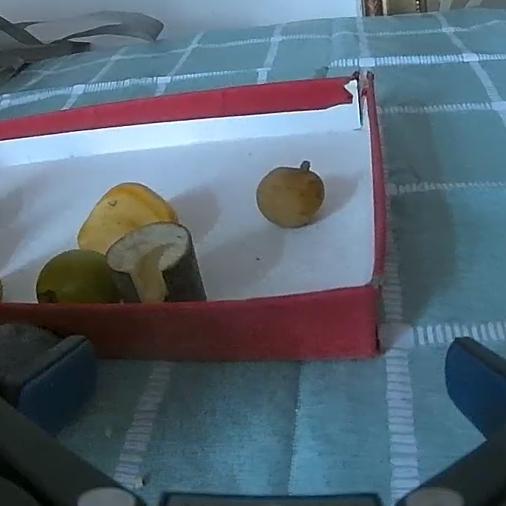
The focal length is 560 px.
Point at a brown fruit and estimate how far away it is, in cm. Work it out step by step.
Pixel: (288, 193)
Edges: (257, 204), (324, 188)
Size in pixels = √((324 - 257)² + (204 - 188)²) = 69 px
True size ≈ 3.2 cm
Depth = focal length × true size / size in pixels = 560 × 3.2 / 69 = 26.0 cm
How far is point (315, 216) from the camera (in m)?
0.275
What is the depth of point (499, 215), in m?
0.261
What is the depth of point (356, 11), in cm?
70.3
